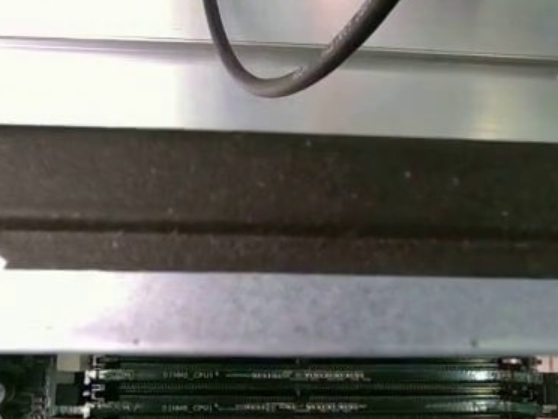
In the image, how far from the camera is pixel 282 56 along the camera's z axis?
0.807 ft

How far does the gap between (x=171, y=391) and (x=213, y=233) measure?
0.154 m

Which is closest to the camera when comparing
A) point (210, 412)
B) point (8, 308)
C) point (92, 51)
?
point (8, 308)

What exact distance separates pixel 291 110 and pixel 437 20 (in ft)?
0.238

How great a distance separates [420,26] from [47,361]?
192 mm

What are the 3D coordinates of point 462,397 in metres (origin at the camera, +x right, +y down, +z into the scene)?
(0.062, 0.063, 0.192)

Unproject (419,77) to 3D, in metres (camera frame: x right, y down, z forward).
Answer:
(0.057, -0.053, 0.246)

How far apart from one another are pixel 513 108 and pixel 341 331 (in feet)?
0.728

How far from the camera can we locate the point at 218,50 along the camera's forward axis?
0.237 metres

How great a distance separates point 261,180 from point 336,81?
0.201 m

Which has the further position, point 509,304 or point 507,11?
point 507,11

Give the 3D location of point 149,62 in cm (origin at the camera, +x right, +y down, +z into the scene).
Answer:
(-5.1, -5.7, 24.1)

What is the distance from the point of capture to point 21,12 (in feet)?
0.793

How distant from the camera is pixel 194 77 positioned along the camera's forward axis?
0.241 meters

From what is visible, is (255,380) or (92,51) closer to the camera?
(255,380)

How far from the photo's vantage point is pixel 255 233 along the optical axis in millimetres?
50

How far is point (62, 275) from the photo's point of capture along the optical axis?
4.9 centimetres

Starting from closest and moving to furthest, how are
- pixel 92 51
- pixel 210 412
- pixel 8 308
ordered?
1. pixel 8 308
2. pixel 210 412
3. pixel 92 51

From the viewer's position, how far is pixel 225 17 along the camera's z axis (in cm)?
24.7

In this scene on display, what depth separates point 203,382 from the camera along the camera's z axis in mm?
192

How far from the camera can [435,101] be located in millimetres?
244

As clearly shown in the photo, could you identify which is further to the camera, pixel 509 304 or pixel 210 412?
pixel 210 412
